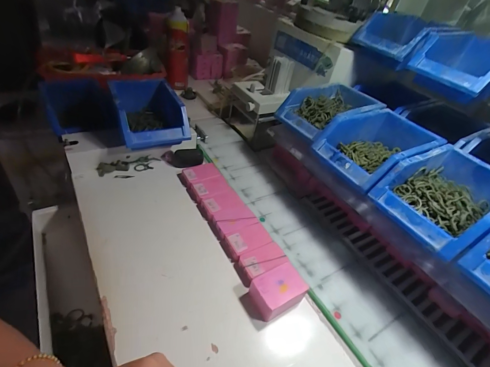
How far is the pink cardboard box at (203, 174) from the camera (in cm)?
55.3
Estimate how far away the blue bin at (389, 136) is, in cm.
46.0
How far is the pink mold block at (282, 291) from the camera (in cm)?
38.2
